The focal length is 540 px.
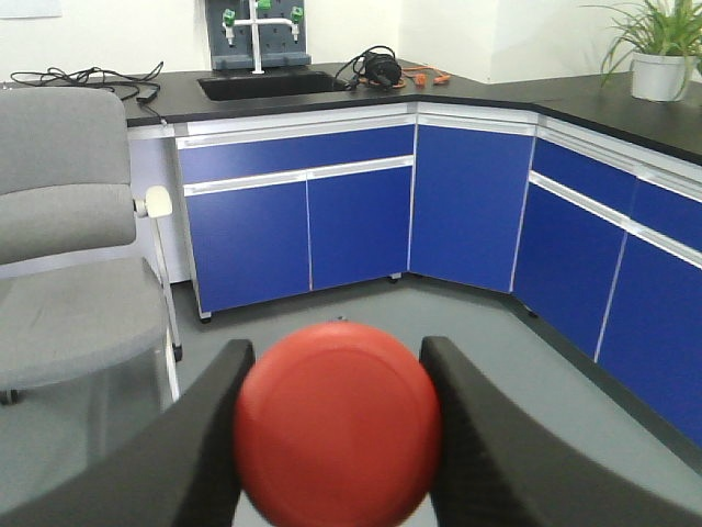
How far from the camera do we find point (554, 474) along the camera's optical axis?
7.0 cm

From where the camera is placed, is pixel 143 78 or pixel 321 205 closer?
pixel 321 205

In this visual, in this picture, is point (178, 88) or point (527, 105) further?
point (178, 88)

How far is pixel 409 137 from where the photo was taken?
1.839 metres

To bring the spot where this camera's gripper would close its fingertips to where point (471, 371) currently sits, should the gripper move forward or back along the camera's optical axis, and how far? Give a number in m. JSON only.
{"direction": "back", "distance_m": 0.020}

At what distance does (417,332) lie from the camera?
1.859 metres

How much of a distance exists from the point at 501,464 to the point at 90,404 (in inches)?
68.01

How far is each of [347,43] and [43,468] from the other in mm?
1909

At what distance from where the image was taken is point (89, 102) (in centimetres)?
135.5

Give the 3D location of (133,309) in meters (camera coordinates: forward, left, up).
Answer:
(1.242, 0.472, -0.158)

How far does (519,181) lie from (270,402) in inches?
70.09

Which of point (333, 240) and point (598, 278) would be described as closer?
point (598, 278)

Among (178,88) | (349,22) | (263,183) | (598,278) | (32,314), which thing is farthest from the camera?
(349,22)

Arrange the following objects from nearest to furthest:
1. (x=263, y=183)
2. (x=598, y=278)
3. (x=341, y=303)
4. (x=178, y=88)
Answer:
(x=598, y=278), (x=263, y=183), (x=178, y=88), (x=341, y=303)

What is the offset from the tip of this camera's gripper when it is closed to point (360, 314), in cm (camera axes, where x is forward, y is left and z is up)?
(183.2, -7.3, -24.0)

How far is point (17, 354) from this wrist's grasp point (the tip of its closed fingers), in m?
1.199

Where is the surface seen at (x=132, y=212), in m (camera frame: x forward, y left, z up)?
(1.438, 0.549, 0.072)

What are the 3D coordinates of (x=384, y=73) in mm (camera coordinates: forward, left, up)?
(1844, -151, 566)

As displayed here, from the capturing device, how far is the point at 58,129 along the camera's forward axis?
4.432 ft

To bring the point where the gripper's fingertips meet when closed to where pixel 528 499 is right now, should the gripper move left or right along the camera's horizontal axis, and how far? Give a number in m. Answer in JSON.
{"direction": "right", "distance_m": 0.022}

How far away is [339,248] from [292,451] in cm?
184.8

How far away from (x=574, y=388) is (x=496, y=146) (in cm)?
76.9

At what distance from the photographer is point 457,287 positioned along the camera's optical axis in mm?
2118

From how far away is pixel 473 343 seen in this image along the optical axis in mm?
1802

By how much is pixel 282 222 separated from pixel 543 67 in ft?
3.582

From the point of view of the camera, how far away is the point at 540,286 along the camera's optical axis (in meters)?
1.794

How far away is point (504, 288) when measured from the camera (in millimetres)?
1956
